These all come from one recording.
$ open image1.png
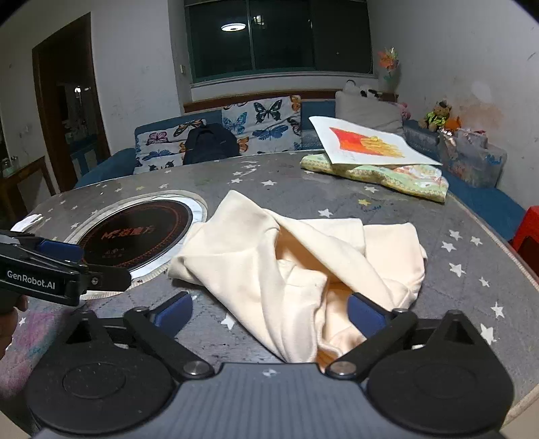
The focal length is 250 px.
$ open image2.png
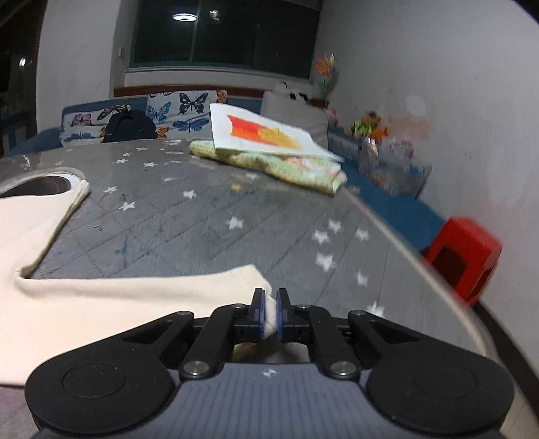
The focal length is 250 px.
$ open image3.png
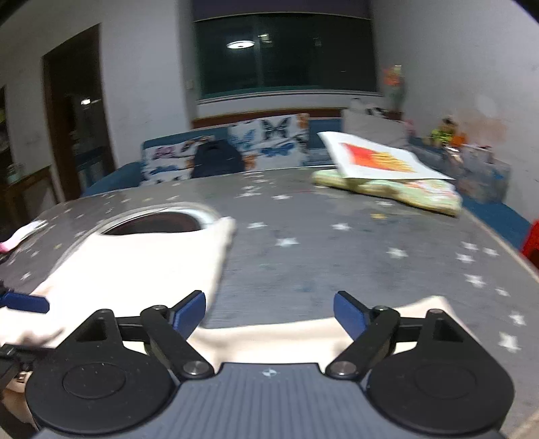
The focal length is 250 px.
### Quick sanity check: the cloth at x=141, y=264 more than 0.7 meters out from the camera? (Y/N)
N

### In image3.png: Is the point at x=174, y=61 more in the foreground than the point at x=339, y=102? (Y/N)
Y

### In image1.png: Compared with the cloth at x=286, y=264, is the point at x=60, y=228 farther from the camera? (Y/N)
Y

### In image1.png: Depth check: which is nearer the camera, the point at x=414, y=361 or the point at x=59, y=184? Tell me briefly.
The point at x=414, y=361 is in front.

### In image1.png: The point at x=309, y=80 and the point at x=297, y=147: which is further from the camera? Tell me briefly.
That's the point at x=309, y=80.

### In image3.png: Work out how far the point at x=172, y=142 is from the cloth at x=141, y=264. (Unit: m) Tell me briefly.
Roughly 1.83 meters.

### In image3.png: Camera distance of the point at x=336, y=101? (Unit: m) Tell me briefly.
It's 2.36 meters away.

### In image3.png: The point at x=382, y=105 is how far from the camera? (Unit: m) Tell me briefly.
Looks like 2.39 meters.

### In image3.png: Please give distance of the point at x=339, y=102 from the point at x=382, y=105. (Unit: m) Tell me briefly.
0.54 meters

